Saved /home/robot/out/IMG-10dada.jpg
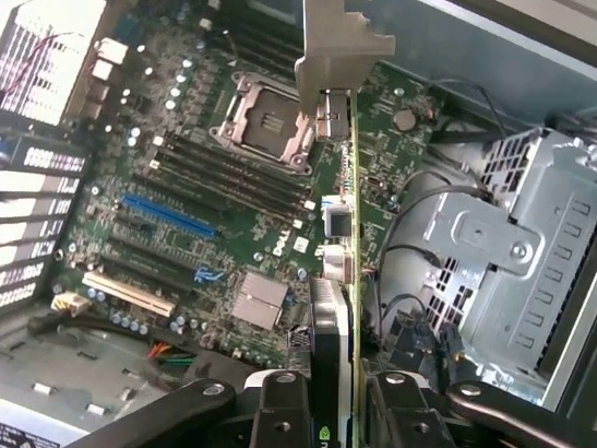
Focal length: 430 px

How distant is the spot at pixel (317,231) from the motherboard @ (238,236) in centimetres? 7.4 centimeters.
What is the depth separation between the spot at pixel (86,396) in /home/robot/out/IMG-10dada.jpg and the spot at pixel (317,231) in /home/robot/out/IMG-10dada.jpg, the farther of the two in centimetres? 10.3 centimeters.
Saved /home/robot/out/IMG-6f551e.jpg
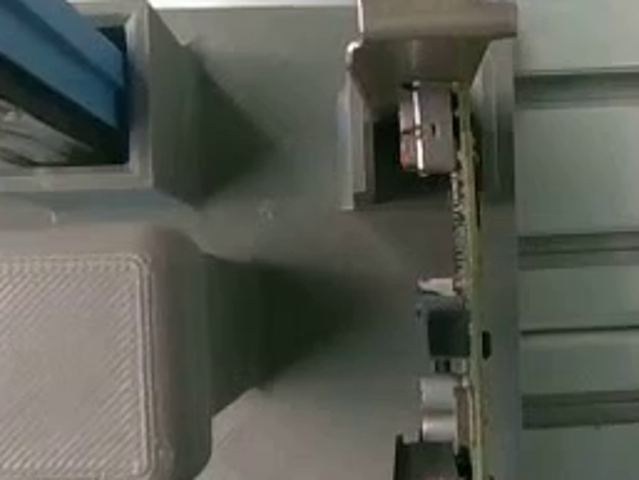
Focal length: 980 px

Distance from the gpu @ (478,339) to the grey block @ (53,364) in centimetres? 7.9 centimeters.
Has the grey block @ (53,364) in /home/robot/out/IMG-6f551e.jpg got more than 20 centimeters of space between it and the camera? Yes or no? No.
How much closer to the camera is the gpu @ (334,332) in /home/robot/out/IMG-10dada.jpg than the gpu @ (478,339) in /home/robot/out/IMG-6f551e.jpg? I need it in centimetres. 3.1 centimeters.
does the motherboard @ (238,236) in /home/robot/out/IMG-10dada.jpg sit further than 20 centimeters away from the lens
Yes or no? Yes.
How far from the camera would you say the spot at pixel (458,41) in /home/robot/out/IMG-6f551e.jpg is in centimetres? 12.3 centimeters.
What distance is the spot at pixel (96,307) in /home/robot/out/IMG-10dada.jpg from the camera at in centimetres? 41.3 centimeters.
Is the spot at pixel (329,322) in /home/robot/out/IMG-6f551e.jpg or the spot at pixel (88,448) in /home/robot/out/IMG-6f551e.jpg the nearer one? The spot at pixel (88,448) in /home/robot/out/IMG-6f551e.jpg.
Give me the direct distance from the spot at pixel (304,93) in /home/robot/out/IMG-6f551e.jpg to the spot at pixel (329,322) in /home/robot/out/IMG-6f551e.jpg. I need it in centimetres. 5.6 centimeters.
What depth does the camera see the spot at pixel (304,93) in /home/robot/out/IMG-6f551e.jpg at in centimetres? 24.2 centimeters.
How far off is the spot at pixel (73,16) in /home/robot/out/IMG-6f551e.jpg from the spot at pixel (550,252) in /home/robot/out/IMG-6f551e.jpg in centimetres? 12.6 centimeters.
